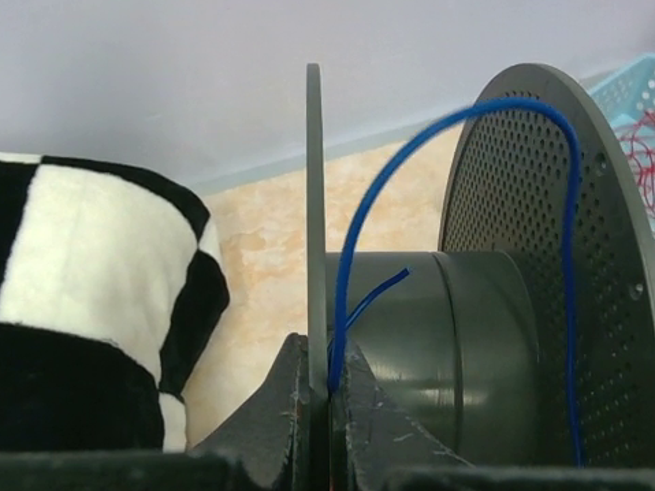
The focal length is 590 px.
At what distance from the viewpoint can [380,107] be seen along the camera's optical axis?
2.363 ft

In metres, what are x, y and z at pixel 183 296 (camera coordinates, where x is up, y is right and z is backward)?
(-0.044, -0.124, -0.508)

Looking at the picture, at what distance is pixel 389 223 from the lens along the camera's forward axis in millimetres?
642

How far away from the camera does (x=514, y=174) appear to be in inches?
7.06

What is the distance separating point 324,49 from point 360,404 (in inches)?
22.84

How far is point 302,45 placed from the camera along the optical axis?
2.022 feet

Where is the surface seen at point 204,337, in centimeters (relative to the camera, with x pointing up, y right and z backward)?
(-8.2, -10.9, -52.2)

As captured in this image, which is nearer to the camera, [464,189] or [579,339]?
[579,339]

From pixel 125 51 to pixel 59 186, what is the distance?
6.74 inches

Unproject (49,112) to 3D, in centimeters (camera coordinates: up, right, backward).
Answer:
(12.6, -26.6, -56.8)

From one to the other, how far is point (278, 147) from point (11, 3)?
311 millimetres

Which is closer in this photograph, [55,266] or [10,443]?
[10,443]

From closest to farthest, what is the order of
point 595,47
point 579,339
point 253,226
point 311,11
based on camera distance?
point 579,339, point 311,11, point 253,226, point 595,47

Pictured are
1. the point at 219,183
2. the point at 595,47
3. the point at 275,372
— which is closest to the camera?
the point at 275,372

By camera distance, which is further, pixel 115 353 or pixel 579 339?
pixel 115 353

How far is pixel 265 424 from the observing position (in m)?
0.088

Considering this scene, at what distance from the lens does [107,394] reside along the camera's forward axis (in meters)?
0.377

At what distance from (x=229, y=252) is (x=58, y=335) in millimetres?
261

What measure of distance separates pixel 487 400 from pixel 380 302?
0.039m

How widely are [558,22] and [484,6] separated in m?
0.120

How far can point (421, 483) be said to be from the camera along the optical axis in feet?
0.109

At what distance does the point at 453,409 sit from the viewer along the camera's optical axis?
16.0cm

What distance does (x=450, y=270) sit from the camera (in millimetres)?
178
